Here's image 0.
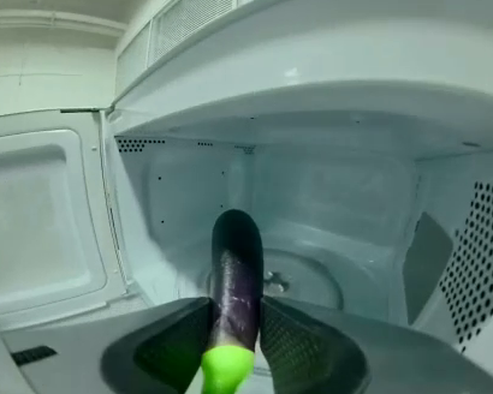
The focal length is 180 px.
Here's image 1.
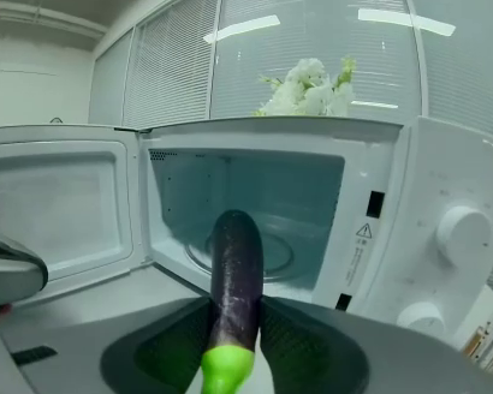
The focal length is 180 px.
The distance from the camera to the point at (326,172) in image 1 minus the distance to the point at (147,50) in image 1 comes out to -802 mm.
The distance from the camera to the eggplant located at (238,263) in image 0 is 116 mm.
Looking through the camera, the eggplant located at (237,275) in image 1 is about 110 mm away.
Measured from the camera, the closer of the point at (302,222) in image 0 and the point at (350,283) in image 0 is the point at (350,283) in image 0.
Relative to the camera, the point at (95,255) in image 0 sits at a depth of 168 mm.
